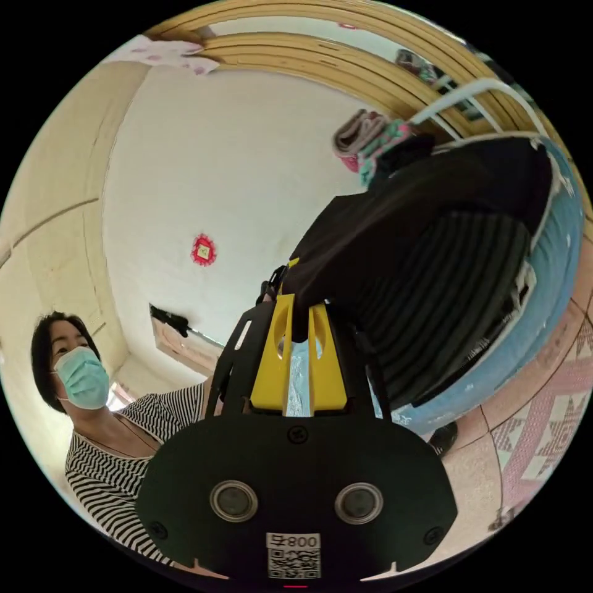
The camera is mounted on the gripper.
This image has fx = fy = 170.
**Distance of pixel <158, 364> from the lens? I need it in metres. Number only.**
2.251

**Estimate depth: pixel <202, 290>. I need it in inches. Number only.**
52.3

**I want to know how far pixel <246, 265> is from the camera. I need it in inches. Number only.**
46.3

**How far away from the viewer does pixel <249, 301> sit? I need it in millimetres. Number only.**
1331

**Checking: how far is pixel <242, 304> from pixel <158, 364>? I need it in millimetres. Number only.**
2376

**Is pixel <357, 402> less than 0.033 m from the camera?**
no

